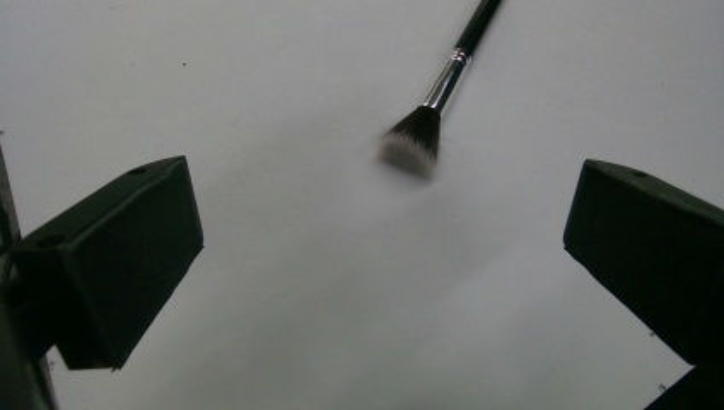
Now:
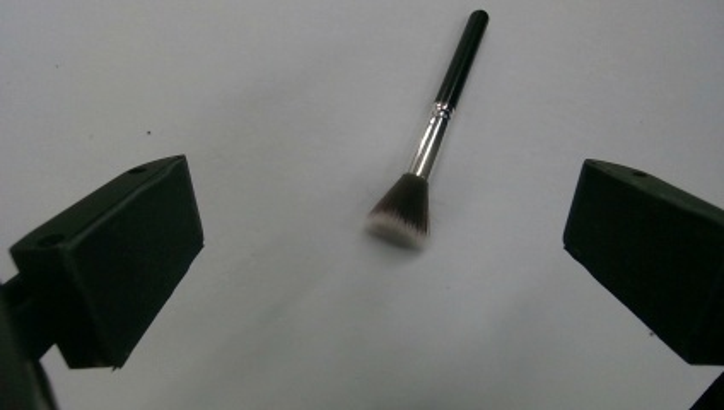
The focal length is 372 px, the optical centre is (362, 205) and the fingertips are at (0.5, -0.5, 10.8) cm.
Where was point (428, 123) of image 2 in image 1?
[445, 66]
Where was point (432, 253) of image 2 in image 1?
[441, 183]
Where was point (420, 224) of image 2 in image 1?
[430, 146]
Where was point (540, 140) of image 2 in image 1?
[555, 93]
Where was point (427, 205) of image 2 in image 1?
[438, 139]
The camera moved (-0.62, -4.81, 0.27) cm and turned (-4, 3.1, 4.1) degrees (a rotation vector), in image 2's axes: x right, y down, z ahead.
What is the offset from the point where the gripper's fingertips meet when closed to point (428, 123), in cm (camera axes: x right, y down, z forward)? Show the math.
Same point in image 1: (445, 66)
Lens distortion: small
With the camera's turn undone = (445, 66) rotated by (4, -3.1, -4.1) degrees = (415, 32)
Parallax in y = 32 - 123 = -91 px
Pixels from centre = 32 - 205 = -173 px
Depth = (focal length * move down - pixels from centre * move ahead) / parallax = (372 * (-4.81) - (-173) * 0.27) / (-91) = (-1789.32 - (-46.71)) / (-91) = -1742.61 / (-91) = 19.1 cm
Right of the camera = (x - centre x) * depth / focal length = (428 - 362) * 19.1 / 372 = 3.4 cm
Down from the camera = (y - centre y) * depth / focal length = (123 - 205) * 19.1 / 372 = -4.2 cm
From the fingertips = (right, down, depth) - fingertips = (3.4, -4.2, 19.1) - (0.5, -0.5, 10.8) = (2.9, -3.7, 8.3) cm
Between the fingers? no
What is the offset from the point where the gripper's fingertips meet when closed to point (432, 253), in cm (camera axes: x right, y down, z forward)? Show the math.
Same point in image 1: (441, 183)
Lens distortion: small
With the camera's turn undone = (441, 183) rotated by (4, -3.1, -4.1) degrees = (418, 152)
Parallax in y = 152 - 253 = -101 px
Pixels from centre = 152 - 205 = -53 px
Depth = (focal length * move down - pixels from centre * move ahead) / parallax = (372 * (-4.81) - (-53) * 0.27) / (-101) = (-1789.32 - (-14.31)) / (-101) = -1775.01 / (-101) = 17.6 cm
Right of the camera = (x - centre x) * depth / focal length = (432 - 362) * 17.6 / 372 = 3.3 cm
Down from the camera = (y - centre y) * depth / focal length = (253 - 205) * 17.6 / 372 = 2.3 cm
From the fingertips = (right, down, depth) - fingertips = (3.3, 2.3, 17.6) - (0.5, -0.5, 10.8) = (2.8, 2.8, 6.8) cm
Between the fingers? no
